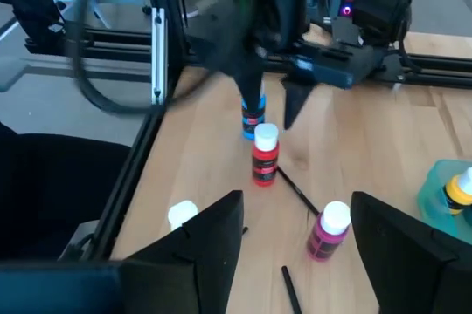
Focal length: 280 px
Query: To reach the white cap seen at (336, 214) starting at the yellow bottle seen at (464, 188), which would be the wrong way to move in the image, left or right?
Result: Right
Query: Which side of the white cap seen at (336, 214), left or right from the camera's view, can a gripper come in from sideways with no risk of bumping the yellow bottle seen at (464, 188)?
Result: Left
